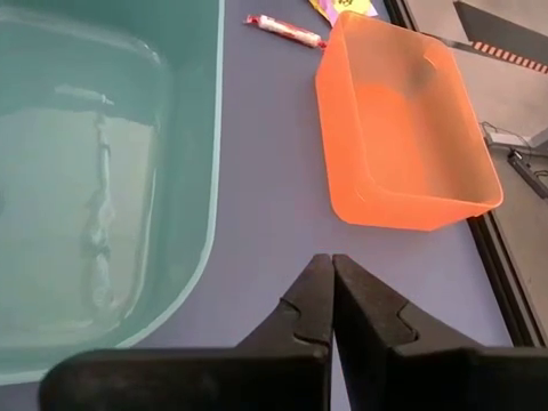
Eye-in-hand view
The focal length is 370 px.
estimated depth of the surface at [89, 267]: 8.8 inches
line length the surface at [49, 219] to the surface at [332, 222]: 7.7 inches
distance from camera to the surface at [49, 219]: 9.0 inches
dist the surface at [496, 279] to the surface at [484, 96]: 82.5 inches
